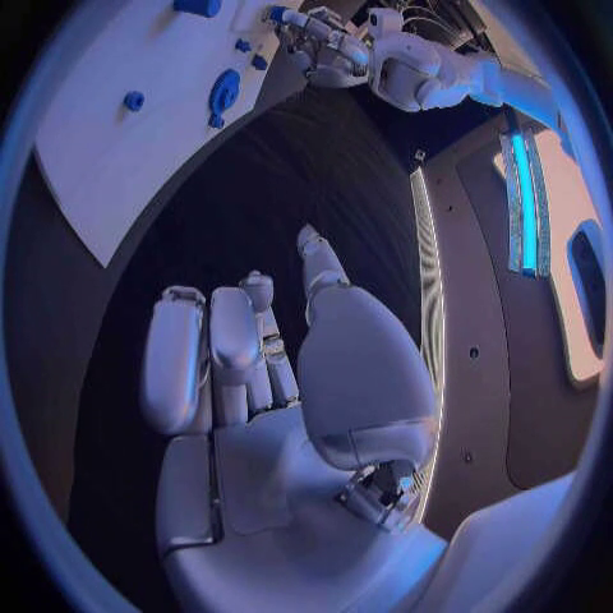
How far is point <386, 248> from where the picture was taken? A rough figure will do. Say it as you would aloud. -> one hundred nineteen centimetres
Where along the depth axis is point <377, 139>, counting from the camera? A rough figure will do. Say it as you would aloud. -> one hundred sixty-eight centimetres
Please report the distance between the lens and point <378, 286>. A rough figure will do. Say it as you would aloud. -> one hundred five centimetres
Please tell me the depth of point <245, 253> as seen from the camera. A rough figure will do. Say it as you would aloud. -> sixty-three centimetres
